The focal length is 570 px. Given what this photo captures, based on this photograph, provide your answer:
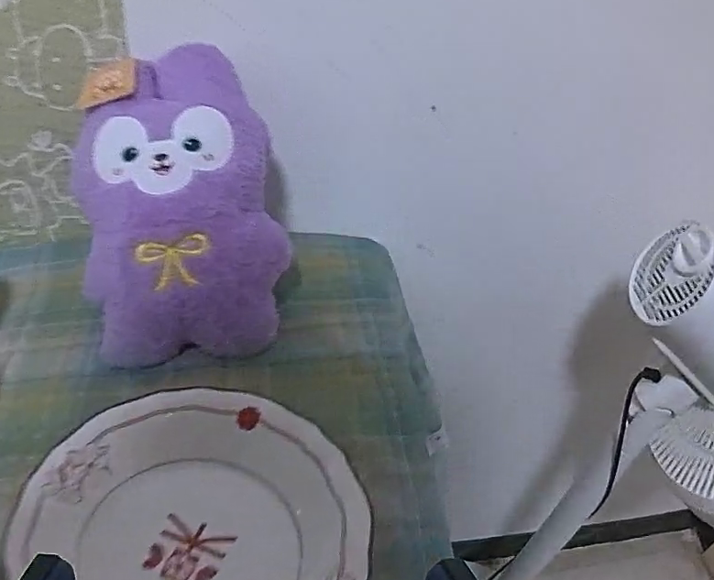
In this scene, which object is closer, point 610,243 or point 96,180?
point 96,180

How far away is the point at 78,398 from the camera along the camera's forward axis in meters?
0.326

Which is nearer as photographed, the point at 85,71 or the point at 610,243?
the point at 85,71

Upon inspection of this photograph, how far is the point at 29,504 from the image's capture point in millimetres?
229

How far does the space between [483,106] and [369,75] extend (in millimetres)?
97

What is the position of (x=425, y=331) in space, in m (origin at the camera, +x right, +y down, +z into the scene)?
(0.071, 0.041, 0.585)

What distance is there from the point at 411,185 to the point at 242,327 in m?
0.213

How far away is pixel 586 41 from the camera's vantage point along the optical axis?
0.417 metres

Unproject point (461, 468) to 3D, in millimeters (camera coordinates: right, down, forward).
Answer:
(151, 241, 752)

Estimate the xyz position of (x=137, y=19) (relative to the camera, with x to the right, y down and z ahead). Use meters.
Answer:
(-0.146, -0.207, 0.361)

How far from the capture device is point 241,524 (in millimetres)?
260

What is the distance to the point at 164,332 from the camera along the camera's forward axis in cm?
33.7

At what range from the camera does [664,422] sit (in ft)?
1.506

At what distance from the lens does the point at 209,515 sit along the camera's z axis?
0.862 feet

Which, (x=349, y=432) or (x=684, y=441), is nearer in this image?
(x=349, y=432)

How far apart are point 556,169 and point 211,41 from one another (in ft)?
1.013

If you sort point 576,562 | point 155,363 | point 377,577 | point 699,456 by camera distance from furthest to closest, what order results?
1. point 576,562
2. point 699,456
3. point 155,363
4. point 377,577

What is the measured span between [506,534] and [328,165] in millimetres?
750

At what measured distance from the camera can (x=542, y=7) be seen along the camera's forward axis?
397 mm

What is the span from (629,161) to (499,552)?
758 mm

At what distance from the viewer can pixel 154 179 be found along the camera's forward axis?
32.7cm

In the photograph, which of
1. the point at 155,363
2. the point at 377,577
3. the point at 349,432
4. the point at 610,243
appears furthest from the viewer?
the point at 610,243

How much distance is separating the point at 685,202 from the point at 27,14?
0.613 metres
